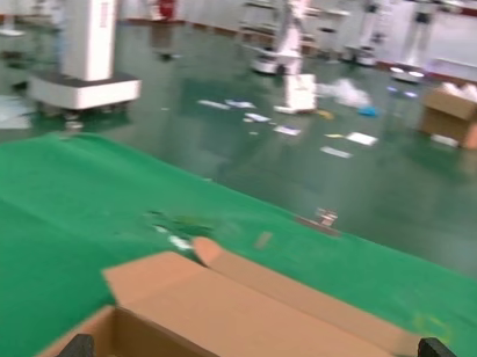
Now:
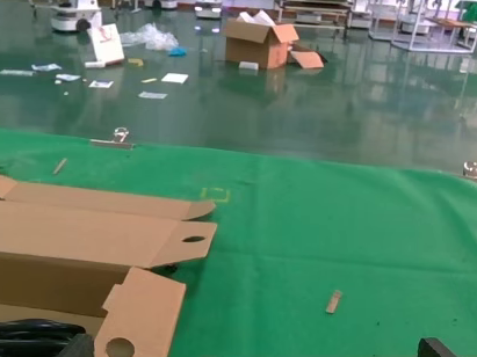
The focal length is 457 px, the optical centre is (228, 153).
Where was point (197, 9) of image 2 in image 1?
[395, 70]
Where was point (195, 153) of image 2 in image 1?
[407, 262]
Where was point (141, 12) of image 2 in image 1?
[336, 64]
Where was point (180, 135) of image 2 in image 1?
[355, 199]
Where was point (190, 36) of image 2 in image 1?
[384, 97]
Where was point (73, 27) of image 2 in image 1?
[271, 70]
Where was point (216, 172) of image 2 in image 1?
[433, 295]
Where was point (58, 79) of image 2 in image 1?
[248, 117]
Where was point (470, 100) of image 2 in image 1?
out of view
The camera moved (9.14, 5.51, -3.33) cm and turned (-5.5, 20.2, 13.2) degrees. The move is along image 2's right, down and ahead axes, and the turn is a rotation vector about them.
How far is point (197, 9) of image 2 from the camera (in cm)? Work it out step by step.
In image 1: (395, 70)
Lens distortion: small
With the camera's turn undone = (395, 70) rotated by (5.5, -20.2, -13.2) degrees = (203, 13)
Disparity in x = 203 - 197 = 6 px, too small to triangulate
Estimated depth ≈ 569.9 cm
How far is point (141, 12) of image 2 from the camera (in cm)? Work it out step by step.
In image 1: (336, 64)
Lens distortion: small
With the camera's turn undone = (336, 64) rotated by (5.5, -20.2, -13.2) degrees = (146, 15)
Disparity in x = 146 - 141 = 5 px, too small to triangulate
Estimated depth ≈ 568.6 cm
